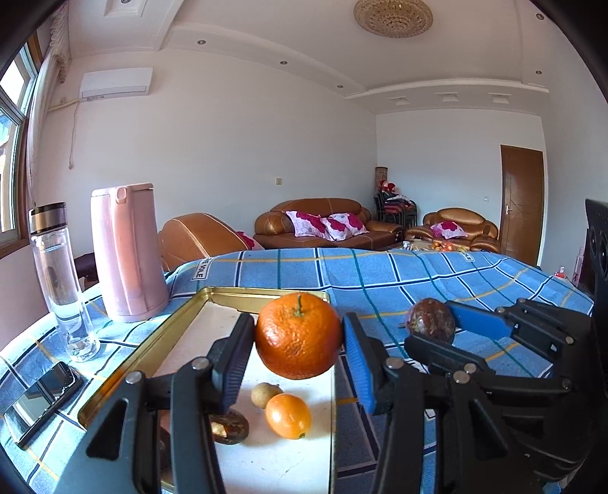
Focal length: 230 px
Is it more than 0.28 m from the camera to the checked blue woven cloth at (380, 274)? Answer in JSON. Answer: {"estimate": true}
What's the distance from my viewpoint to the shiny gold metal tray at (178, 331), in m? Answer in JSON. Answer: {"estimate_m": 0.264}
How far is pixel (152, 365) from where the picture was taken, in m? Answer in JSON. Answer: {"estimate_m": 0.202}
